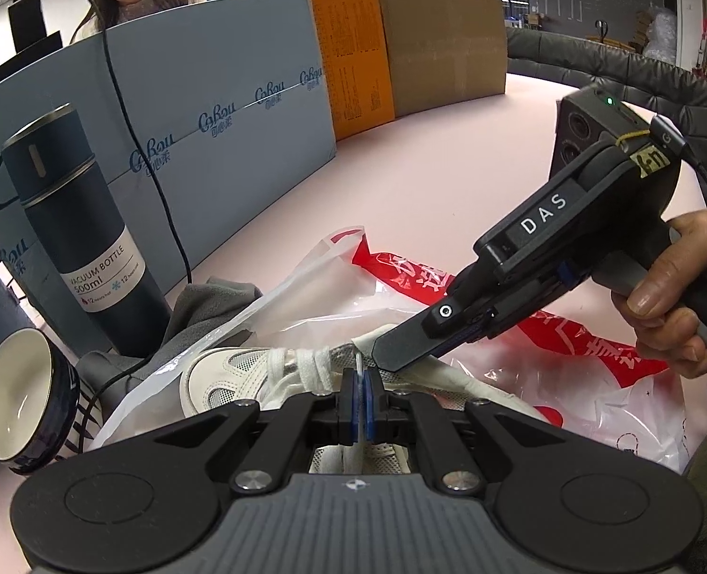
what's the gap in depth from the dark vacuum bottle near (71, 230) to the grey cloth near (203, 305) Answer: 7.4 centimetres
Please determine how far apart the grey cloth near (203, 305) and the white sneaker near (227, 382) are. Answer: 8.2 centimetres
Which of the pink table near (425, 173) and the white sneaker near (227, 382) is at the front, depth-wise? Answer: the white sneaker
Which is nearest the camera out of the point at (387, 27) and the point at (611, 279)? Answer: the point at (611, 279)
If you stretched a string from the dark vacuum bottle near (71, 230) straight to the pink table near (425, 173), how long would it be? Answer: 42.1 centimetres
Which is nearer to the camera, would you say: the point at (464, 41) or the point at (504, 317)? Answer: the point at (504, 317)
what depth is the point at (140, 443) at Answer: 6.4 centimetres
